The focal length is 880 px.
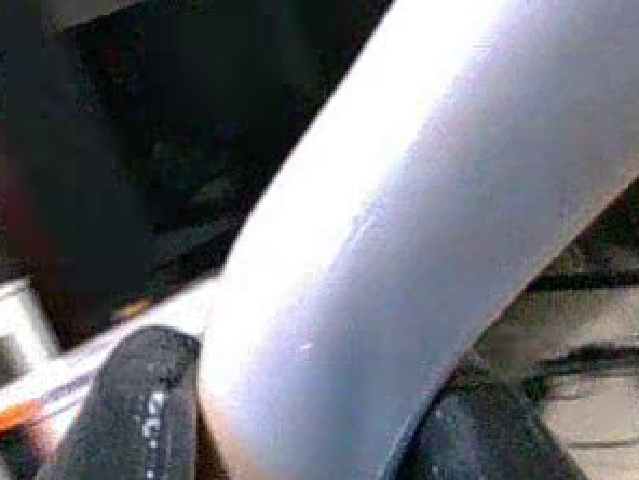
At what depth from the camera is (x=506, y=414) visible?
0.079 meters

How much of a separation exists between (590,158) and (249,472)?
3.8cm

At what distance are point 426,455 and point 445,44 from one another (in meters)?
0.032

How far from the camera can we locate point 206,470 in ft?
0.237

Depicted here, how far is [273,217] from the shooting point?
72 millimetres

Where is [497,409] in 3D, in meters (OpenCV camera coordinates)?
(0.015, 0.015, 0.078)

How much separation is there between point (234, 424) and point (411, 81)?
3.1cm

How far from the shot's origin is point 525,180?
7.2 cm

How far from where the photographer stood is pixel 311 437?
72 mm

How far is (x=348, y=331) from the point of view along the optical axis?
0.071 metres

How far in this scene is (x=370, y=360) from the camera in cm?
7.2

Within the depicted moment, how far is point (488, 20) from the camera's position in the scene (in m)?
0.067

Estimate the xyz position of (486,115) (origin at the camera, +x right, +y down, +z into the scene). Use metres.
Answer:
(0.012, -0.009, 0.069)

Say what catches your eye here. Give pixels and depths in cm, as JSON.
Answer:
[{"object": "broom grip", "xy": [495, 204], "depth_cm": 7.1}]
